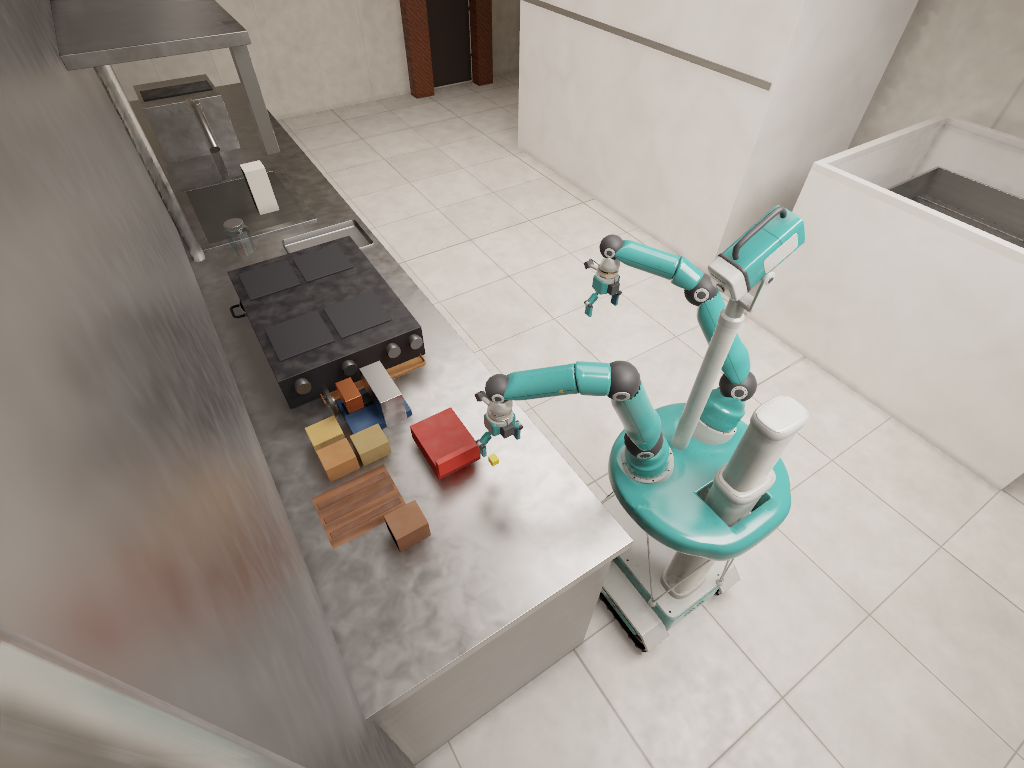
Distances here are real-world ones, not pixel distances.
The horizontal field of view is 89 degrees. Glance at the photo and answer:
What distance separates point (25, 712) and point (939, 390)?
3.32 m

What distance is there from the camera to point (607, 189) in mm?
4261

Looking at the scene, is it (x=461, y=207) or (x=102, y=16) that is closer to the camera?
(x=102, y=16)

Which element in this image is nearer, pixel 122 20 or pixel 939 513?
pixel 122 20

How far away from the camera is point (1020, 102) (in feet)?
9.67

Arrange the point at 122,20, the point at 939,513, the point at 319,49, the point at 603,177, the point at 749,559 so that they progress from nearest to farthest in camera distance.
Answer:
1. the point at 122,20
2. the point at 749,559
3. the point at 939,513
4. the point at 603,177
5. the point at 319,49

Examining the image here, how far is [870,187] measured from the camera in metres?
2.48

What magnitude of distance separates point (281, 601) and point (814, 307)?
10.202ft

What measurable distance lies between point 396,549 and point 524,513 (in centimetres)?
35.1

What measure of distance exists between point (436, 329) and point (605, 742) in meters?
1.59

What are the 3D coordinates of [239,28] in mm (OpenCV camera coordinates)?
(-681, -888, 1297)

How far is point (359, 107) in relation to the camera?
5.81m

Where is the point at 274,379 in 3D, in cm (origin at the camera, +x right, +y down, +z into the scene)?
(-80.3, -1.5, 175.6)

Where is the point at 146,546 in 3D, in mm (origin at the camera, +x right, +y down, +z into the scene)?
(-266, 118, 378)

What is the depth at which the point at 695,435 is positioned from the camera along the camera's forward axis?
1680 millimetres

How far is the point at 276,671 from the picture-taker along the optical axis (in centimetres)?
57.2

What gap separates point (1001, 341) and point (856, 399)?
728 mm

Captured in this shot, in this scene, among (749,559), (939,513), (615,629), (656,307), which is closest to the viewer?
(615,629)

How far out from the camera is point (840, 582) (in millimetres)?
2213

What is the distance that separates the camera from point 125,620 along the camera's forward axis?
0.982 feet

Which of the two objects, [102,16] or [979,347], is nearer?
[102,16]

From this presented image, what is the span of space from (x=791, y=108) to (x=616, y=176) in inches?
53.38

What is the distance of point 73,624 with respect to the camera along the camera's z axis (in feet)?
0.82
